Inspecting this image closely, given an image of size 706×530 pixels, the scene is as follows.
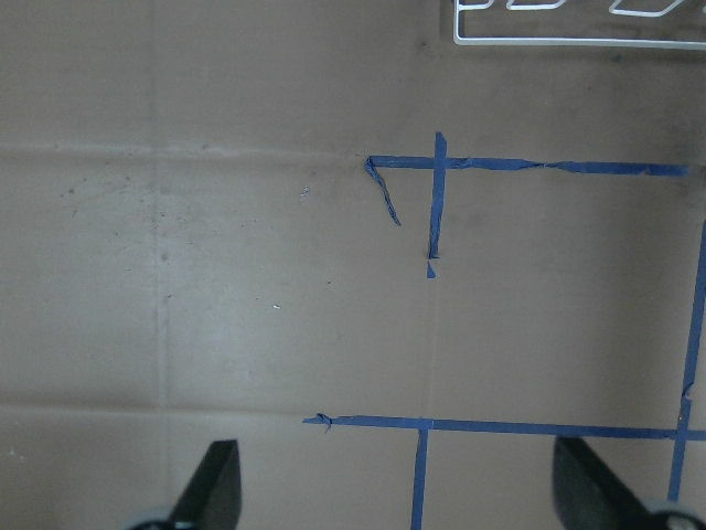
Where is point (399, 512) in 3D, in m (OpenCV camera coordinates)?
(0.043, 0.240, 0.496)

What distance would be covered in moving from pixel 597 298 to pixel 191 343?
0.374 metres

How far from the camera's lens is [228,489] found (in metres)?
0.134

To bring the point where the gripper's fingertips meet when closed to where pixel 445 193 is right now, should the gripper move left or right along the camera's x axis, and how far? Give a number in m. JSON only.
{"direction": "right", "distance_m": 0.068}

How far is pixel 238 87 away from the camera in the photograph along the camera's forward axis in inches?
17.58

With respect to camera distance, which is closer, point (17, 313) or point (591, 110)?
point (591, 110)

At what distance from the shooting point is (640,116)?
440 mm

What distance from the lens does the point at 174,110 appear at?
451mm

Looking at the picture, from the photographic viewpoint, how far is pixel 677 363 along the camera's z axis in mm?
467

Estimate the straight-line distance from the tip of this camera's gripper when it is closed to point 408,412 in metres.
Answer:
0.334

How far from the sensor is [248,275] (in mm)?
469

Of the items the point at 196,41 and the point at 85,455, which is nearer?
the point at 196,41

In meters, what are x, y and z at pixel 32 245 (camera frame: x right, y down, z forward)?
(-0.297, -0.018, 0.471)

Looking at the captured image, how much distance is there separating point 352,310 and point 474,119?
0.656 ft

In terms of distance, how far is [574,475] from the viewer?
0.130m

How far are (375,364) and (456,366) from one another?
2.93 inches

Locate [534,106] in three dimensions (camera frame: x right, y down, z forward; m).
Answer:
(0.154, -0.136, 0.441)

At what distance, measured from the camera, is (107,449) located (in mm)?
497

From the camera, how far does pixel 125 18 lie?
44.1 centimetres

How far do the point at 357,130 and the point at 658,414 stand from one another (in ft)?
1.245

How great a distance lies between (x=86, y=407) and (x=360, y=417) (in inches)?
10.34

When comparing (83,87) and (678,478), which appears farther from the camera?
(678,478)

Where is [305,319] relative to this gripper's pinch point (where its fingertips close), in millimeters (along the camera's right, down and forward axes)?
(-58, -7, 313)

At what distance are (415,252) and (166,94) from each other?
260mm

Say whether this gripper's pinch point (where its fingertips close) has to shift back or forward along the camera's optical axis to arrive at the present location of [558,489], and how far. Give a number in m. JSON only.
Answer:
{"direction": "back", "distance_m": 0.019}
